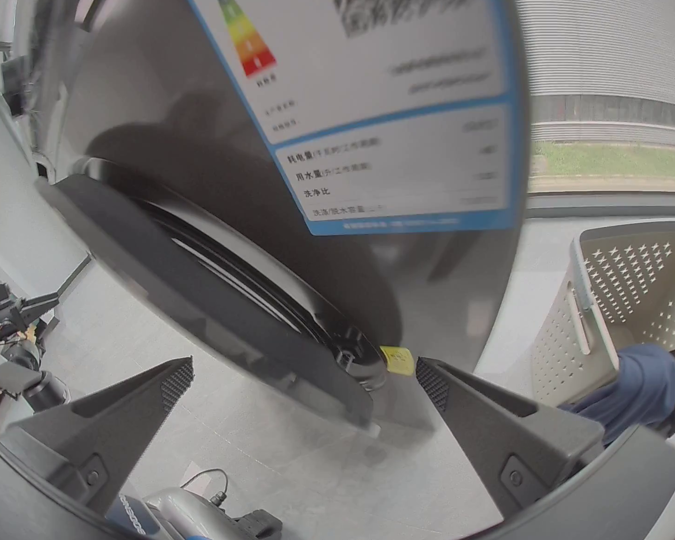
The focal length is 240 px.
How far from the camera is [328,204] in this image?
0.242ft

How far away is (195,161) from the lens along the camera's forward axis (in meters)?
0.076

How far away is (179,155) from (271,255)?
0.060 m

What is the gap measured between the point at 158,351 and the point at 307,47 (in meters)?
1.271

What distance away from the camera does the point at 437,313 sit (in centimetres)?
10.4

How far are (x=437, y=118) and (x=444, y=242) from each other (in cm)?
3.7

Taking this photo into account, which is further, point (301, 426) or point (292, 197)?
point (301, 426)

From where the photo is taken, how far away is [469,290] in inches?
3.37

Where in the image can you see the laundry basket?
[648, 282]

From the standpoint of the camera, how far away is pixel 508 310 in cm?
61.1

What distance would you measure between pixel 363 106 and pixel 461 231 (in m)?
0.044

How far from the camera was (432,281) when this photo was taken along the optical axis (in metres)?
0.088

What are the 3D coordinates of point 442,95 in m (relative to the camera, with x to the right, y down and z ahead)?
(0.023, -0.035, 0.041)

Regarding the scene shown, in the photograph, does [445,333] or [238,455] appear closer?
[445,333]

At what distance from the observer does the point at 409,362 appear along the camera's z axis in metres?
0.160

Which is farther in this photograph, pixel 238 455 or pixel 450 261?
pixel 238 455

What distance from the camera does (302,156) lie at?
0.204ft

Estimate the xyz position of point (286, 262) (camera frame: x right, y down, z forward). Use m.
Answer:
(-0.023, -0.003, 0.109)
